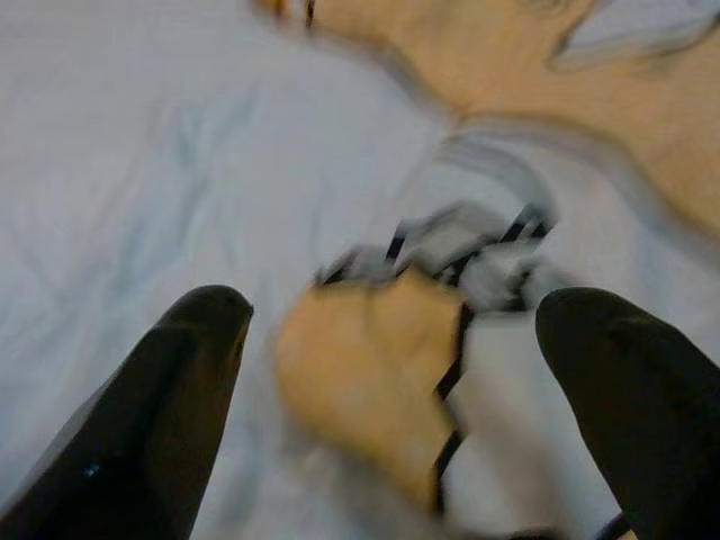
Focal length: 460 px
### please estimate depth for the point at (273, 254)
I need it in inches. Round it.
~9 inches.

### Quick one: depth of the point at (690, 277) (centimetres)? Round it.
~19 centimetres.

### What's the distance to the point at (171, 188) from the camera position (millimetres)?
~285 millimetres.

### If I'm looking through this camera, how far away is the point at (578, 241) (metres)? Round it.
~0.20 metres.

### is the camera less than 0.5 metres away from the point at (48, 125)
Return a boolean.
True

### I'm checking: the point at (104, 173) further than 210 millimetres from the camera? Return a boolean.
True

